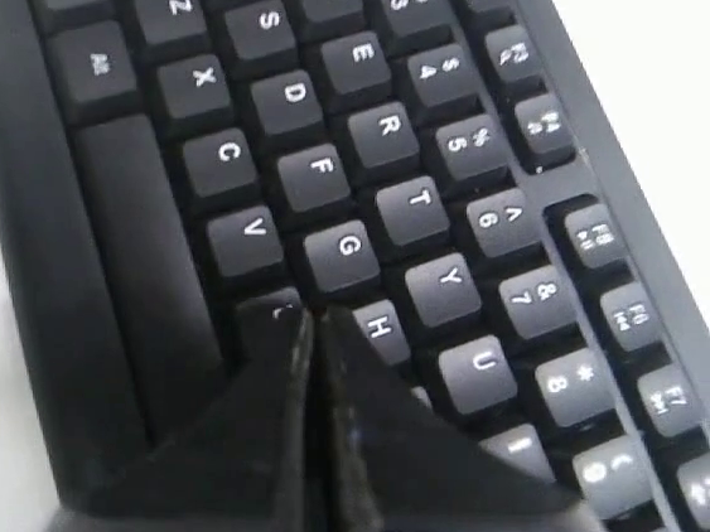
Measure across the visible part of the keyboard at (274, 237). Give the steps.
Actual size ≈ 15.1 cm
Opposite edges: (1, 237), (661, 237)
Size in the image = 661 - 1 = 660 px
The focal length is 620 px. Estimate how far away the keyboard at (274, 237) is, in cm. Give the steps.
Distance from the camera = focal length · actual size / size in the image = 620 · 15.1 / 660 = 14.2 cm
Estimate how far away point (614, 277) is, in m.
0.14
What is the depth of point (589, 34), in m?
0.19
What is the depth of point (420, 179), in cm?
14.2
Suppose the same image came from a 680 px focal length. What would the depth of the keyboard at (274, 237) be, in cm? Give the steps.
Distance from the camera = focal length · actual size / size in the image = 680 · 15.1 / 660 = 15.6 cm
